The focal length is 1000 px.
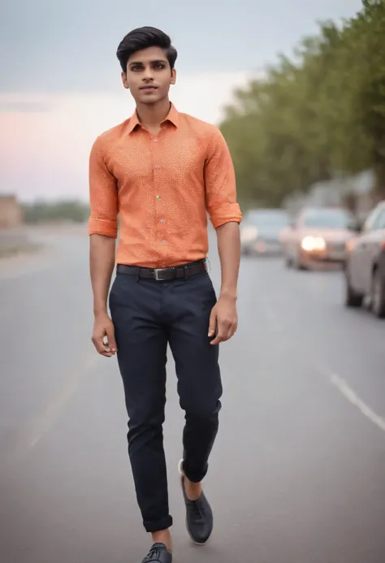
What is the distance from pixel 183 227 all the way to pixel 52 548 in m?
1.48

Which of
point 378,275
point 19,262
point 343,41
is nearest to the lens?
point 343,41

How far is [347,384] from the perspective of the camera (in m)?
8.35

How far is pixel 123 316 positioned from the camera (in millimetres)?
3955

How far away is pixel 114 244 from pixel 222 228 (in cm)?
46

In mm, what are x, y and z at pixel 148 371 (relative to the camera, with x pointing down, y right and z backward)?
(355, -174, -3949)

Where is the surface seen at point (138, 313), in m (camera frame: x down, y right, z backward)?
(0.12, -0.21, -3.93)

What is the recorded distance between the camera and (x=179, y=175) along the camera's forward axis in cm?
393

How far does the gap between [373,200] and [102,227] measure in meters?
40.4

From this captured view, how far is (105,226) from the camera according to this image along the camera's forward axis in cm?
407

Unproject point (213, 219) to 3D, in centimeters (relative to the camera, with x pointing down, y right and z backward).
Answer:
(-25, 8, -405)

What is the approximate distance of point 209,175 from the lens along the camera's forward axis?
4.00m

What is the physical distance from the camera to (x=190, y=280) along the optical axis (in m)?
4.00

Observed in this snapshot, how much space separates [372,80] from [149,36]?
3170 millimetres

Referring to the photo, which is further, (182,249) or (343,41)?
(343,41)

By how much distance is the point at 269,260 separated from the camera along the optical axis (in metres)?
30.8

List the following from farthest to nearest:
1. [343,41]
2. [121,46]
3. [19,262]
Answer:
1. [19,262]
2. [343,41]
3. [121,46]

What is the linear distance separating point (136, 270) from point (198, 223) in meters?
0.32

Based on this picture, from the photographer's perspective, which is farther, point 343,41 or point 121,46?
point 343,41

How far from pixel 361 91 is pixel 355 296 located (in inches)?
300

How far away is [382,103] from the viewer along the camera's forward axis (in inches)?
279

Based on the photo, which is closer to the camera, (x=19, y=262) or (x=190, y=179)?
(x=190, y=179)

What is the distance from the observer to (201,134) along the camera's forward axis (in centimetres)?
397
